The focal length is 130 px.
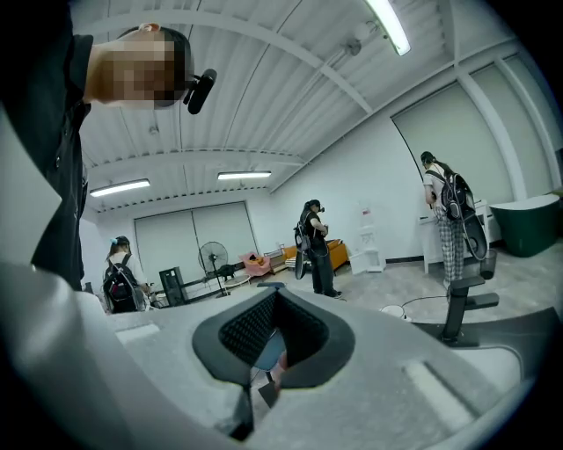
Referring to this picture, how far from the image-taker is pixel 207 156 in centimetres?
197.9

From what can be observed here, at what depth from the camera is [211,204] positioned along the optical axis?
12.188ft

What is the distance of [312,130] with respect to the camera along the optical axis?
2217mm

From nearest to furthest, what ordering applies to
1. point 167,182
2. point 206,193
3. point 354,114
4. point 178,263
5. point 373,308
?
point 373,308, point 354,114, point 167,182, point 178,263, point 206,193

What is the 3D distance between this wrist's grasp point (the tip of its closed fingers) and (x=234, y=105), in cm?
204.3

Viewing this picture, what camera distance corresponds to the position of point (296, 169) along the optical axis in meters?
3.37

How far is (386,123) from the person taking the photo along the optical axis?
5.267 feet

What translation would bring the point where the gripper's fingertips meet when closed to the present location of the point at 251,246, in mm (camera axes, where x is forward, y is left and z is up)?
(4108, 848, -736)

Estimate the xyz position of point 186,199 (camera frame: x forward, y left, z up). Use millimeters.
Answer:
(3369, 2600, 664)

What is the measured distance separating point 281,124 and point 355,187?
1.81m

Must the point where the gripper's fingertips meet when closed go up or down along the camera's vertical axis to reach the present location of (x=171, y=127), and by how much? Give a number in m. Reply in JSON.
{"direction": "up", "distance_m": 1.303}

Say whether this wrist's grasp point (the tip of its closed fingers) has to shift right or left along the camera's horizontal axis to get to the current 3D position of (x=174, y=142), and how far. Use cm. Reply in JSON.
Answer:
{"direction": "left", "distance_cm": 152.7}

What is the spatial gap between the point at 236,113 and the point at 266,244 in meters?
3.60

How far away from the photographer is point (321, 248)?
1.73 meters

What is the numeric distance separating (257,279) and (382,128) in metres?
4.37

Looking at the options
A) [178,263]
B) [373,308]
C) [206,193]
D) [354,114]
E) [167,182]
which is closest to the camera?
[373,308]

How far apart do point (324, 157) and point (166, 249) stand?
4718 mm

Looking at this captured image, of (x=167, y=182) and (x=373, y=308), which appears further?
(x=167, y=182)

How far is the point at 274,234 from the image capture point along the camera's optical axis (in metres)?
4.51

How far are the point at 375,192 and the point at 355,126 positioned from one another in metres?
1.36

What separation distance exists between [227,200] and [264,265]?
7.390 ft

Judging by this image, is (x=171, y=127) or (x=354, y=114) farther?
(x=354, y=114)

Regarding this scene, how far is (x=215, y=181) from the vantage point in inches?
124.95

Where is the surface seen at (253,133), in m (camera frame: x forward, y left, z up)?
(1.956, 0.395, 1.482)

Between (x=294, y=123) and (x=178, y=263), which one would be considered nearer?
(x=294, y=123)

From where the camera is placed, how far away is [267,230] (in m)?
4.41

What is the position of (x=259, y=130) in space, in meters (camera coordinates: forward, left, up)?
(1.933, 0.290, 1.513)
